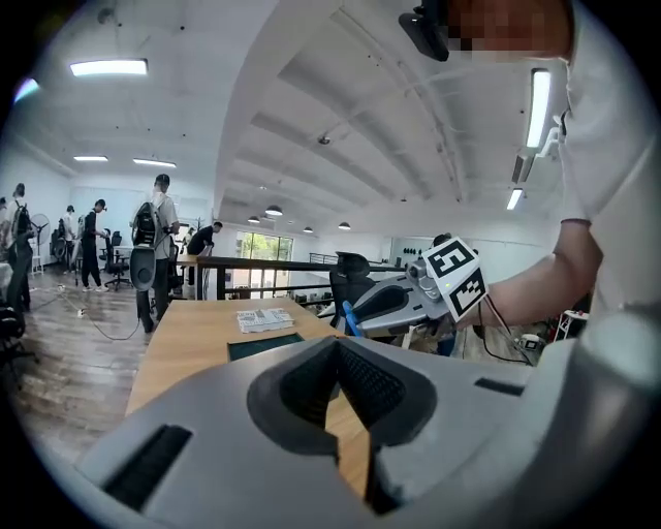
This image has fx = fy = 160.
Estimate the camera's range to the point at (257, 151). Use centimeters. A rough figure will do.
Approx. 347 cm.

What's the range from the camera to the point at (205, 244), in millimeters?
Approx. 2767 mm.

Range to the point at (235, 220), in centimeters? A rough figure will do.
Approx. 618 cm.

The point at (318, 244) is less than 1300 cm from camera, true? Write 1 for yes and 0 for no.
1

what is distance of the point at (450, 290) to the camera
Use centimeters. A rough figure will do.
Approx. 15 cm.

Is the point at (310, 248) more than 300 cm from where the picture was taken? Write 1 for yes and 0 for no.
1

